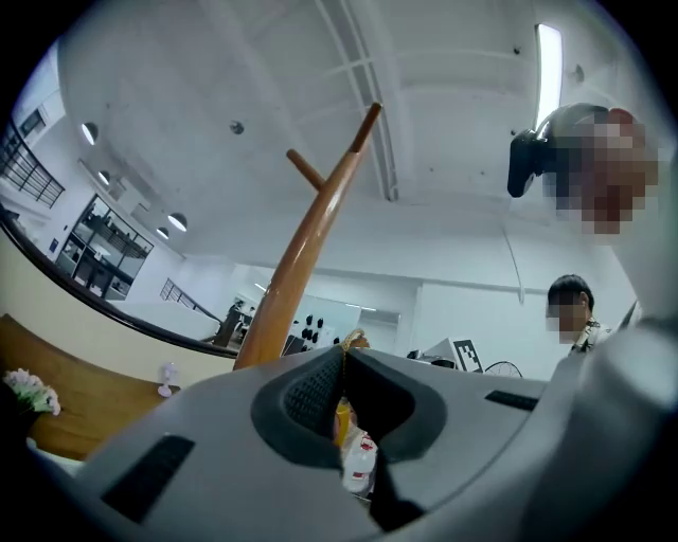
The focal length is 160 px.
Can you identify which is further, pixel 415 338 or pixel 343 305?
pixel 343 305

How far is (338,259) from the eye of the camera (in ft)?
6.78

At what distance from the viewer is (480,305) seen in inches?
48.40

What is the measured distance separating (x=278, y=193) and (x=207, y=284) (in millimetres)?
2948

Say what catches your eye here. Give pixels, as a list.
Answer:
- strap [350, 340]

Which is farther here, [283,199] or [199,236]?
[199,236]

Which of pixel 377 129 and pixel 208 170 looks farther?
pixel 208 170

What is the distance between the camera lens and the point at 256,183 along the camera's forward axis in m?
2.90

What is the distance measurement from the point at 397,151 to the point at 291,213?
6.990ft

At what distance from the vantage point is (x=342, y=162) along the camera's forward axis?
0.712 ft

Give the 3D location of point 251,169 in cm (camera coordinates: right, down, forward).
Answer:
(-174.9, -196.4, 261.1)

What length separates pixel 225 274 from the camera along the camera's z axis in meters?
3.31

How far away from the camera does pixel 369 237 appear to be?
205.9cm

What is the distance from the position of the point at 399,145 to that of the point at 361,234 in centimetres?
120.7

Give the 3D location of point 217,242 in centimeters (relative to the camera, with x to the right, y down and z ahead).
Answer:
(-328.4, -71.2, 363.8)

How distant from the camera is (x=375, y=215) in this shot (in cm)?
221.8

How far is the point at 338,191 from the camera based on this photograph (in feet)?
0.63

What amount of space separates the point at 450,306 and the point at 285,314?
1682 millimetres
